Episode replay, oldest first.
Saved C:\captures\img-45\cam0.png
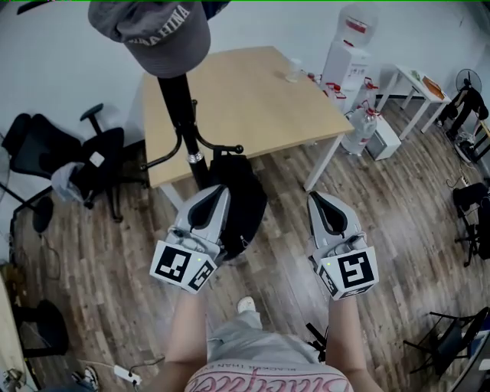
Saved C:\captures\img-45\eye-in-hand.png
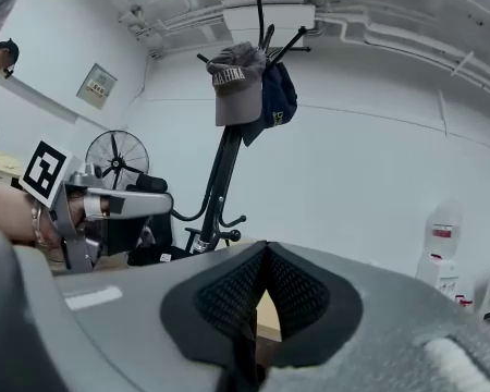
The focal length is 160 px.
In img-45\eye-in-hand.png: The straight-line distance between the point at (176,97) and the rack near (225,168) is 221 centimetres.
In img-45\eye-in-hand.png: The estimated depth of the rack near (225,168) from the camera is 38 centimetres.
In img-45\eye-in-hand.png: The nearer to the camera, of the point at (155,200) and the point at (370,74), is the point at (155,200).
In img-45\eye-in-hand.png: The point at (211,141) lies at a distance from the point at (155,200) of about 163 centimetres.
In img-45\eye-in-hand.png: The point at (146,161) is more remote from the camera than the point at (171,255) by 45 centimetres.
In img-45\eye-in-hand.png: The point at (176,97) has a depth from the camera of 195 centimetres.
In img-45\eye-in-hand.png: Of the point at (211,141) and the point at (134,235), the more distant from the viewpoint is the point at (211,141).
